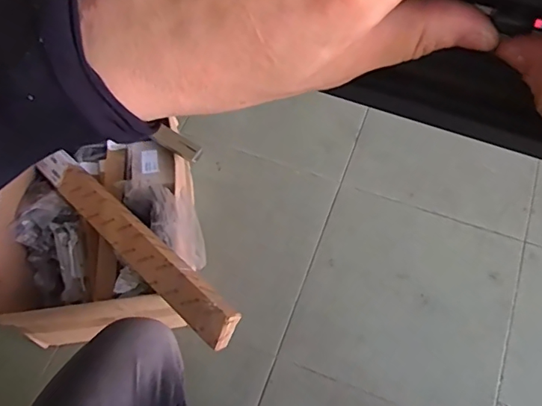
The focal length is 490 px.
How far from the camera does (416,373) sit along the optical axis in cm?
91.9

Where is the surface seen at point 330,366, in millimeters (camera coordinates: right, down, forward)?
(113, 313, 934)

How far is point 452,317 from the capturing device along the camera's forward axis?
959 mm

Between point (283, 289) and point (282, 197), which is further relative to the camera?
point (282, 197)

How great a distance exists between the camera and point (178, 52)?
155mm

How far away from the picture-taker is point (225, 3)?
142 millimetres

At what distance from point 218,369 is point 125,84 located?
847 millimetres

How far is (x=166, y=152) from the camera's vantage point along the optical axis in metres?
0.957

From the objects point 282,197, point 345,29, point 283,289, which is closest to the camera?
point 345,29

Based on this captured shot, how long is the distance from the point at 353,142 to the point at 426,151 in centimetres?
16.6

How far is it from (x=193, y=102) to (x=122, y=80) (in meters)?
0.024

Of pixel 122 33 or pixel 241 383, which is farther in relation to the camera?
pixel 241 383

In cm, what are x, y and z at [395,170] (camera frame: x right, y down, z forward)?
(28.6, -7.4, 111.9)

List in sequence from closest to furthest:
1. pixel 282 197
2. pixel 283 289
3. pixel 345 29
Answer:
pixel 345 29 → pixel 283 289 → pixel 282 197

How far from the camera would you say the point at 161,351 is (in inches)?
25.94

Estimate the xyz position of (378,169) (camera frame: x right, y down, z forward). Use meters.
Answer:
(0.248, -0.077, 1.126)

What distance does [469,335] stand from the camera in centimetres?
93.9

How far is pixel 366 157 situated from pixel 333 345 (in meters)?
0.437

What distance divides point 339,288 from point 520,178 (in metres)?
0.468

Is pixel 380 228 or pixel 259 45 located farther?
pixel 380 228

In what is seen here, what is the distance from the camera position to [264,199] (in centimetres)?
111.2

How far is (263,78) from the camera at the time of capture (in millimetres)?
160

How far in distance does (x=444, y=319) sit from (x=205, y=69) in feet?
3.027
